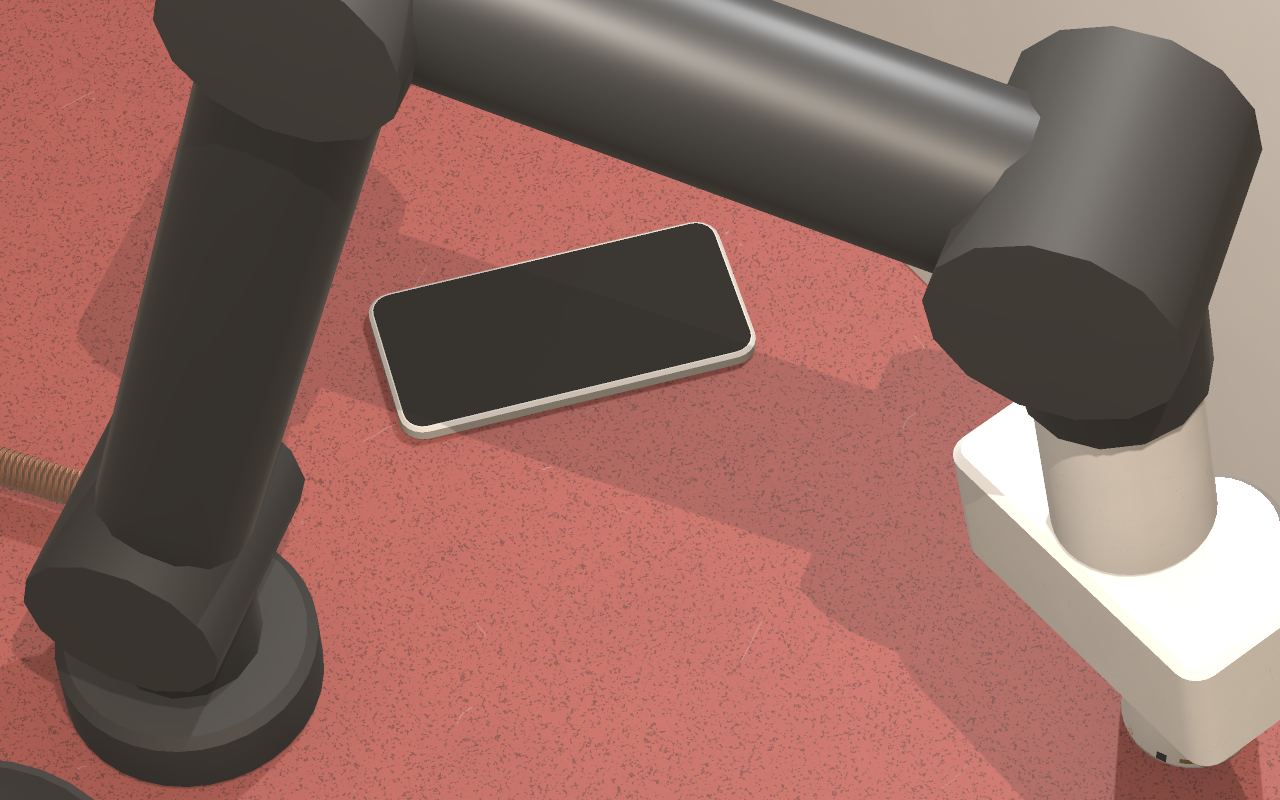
Given pixel x=1137, y=161 and the phone at x=560, y=330, return the one farther from the camera.
The phone at x=560, y=330
What is the true 3D distance from pixel x=1137, y=161 to the phone at x=560, y=330, in cm? A rough figure will do.
58 cm
What distance separates pixel x=319, y=259 from the camera, in cm? A rough figure will do.
135 cm
Please verify whether the lens is less than 400 cm from pixel x=223, y=734. Write 1 for yes and 0 for no.
1
What depth does the camera see pixel x=229, y=755 at, in cm? A rough figure will do.
160 cm
Which of pixel x=461, y=405 and pixel x=263, y=220 is the camera farther from?
Pixel x=461, y=405
